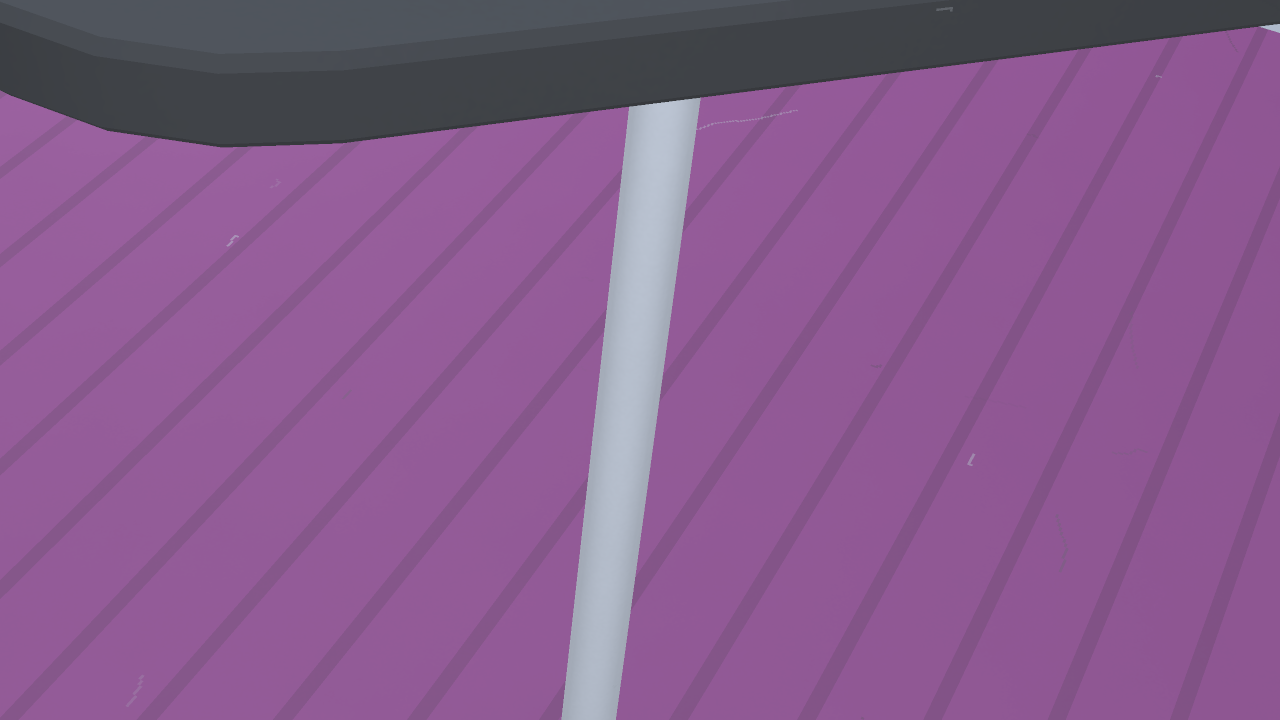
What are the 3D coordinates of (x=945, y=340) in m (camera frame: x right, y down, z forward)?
(0.088, -0.006, 0.604)

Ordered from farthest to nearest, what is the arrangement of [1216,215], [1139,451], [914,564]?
[1216,215] → [1139,451] → [914,564]

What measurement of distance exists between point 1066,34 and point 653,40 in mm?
37

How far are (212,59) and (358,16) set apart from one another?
0.012 m

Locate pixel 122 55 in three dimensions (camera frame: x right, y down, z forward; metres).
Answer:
(-0.036, -0.021, 0.147)

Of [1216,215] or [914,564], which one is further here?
[1216,215]

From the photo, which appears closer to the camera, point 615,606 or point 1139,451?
point 615,606

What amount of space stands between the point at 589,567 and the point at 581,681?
27 millimetres

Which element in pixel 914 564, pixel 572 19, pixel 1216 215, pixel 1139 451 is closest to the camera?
pixel 572 19

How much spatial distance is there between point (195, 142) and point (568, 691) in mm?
221

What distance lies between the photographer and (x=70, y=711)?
47.1 cm

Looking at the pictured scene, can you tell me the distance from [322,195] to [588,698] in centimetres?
30.4

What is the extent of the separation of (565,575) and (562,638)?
0.068 feet

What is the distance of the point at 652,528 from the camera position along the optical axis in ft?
1.751

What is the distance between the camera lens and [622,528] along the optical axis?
33.0 centimetres

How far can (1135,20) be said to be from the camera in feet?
0.569

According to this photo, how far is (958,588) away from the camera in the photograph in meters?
0.528

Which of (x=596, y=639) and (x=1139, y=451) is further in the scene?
(x=1139, y=451)

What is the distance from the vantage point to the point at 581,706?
358 mm

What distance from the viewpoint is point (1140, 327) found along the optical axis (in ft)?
2.025

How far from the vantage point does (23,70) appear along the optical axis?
0.496 ft

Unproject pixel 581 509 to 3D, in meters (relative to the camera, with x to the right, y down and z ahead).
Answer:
(-0.015, 0.038, 0.537)

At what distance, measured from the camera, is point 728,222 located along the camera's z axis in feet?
2.091
